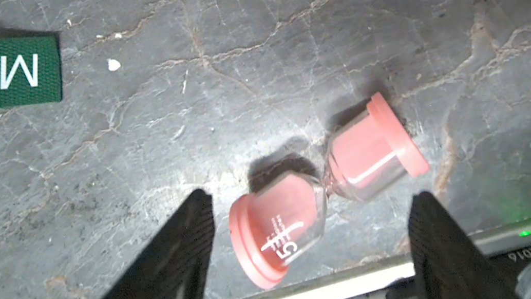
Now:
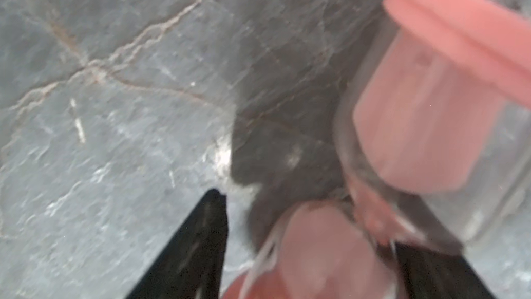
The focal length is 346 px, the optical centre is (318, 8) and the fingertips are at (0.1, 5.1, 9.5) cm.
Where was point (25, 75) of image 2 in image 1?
[170, 52]
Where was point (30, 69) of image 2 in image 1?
[174, 50]
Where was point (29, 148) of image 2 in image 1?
[154, 88]
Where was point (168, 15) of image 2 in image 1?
[247, 46]
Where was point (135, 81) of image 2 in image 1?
[220, 70]
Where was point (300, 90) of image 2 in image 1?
[294, 97]
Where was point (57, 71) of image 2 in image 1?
[186, 55]
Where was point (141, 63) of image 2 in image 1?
[226, 63]
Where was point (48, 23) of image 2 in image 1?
[192, 33]
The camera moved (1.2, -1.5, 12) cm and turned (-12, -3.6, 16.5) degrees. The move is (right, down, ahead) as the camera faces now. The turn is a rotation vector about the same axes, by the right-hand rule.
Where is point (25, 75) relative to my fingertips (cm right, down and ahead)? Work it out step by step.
Same point in image 1: (170, 52)
Lens distortion: small
Corrected for the turn = (170, 52) rotated by (12, 3.6, -16.5) degrees = (205, 16)
Disparity in x = 205 - 25 = 180 px
Pixels from centre = 205 - 318 = -113 px
Depth = (focal length * move right - pixels from centre * move ahead) / disparity = (346 * 1.2 - (-113) * 12) / 180 = (415.2 - (-1356)) / 180 = 1771.2 / 180 = 9.8 cm
Right of the camera = (x - centre x) * depth / focal length = (25 - 318) * 9.8 / 346 = -8.3 cm
Down from the camera = (y - centre y) * depth / focal length = (75 - 8) * 9.8 / 346 = 1.9 cm
Offset = (right, down, depth) - fingertips = (-8.3, 1.9, 9.8) - (0.1, 5.1, 9.5) = (-8.4, -3.2, 0.3) cm
Between the fingers? no
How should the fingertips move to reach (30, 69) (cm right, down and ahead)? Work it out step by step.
Same point in image 1: (174, 50)
Lens distortion: small
Corrected for the turn = (174, 50) rotated by (12, 3.6, -16.5) degrees = (207, 13)
Disparity in x = 207 - 30 = 177 px
Pixels from centre = 207 - 318 = -111 px
Depth = (focal length * move right - pixels from centre * move ahead) / disparity = (346 * 1.2 - (-111) * 12) / 177 = (415.2 - (-1332)) / 177 = 1747.2 / 177 = 9.9 cm
Right of the camera = (x - centre x) * depth / focal length = (30 - 318) * 9.9 / 346 = -8.2 cm
Down from the camera = (y - centre y) * depth / focal length = (69 - 8) * 9.9 / 346 = 1.7 cm
Offset = (right, down, depth) - fingertips = (-8.2, 1.7, 9.9) - (0.1, 5.1, 9.5) = (-8.3, -3.4, 0.4) cm
Between the fingers? no
